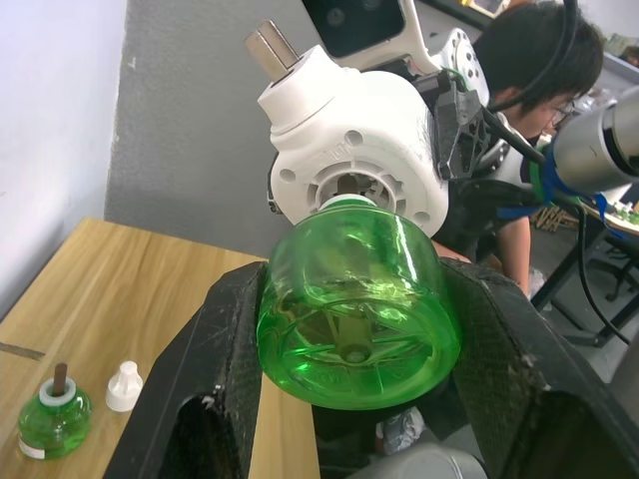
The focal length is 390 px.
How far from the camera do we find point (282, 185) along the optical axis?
13.0 centimetres

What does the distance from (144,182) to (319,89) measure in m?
0.647

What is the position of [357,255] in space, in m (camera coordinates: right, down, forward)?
(0.008, 0.003, 0.082)

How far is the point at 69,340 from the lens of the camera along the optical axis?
34.7 centimetres

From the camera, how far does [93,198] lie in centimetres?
60.7

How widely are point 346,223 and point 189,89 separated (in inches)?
24.33

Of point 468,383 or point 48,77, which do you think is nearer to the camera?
point 468,383

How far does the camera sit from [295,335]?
0.267ft

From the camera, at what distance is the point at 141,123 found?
0.636 meters

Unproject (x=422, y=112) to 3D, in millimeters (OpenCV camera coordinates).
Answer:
(37, -44, 137)

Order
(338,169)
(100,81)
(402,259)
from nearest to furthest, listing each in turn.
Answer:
(402,259) → (338,169) → (100,81)

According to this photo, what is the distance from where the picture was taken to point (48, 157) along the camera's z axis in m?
0.410

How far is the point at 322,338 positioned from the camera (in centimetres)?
8.2

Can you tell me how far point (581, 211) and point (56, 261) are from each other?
0.508 meters

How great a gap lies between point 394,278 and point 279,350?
1.14 inches

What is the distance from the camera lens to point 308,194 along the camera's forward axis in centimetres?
13.7

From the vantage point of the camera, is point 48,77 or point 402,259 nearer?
point 402,259

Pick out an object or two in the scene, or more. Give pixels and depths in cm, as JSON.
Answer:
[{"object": "bottle", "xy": [351, 303], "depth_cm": 7.6}, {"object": "small white cap", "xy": [125, 386], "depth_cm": 30.0}]
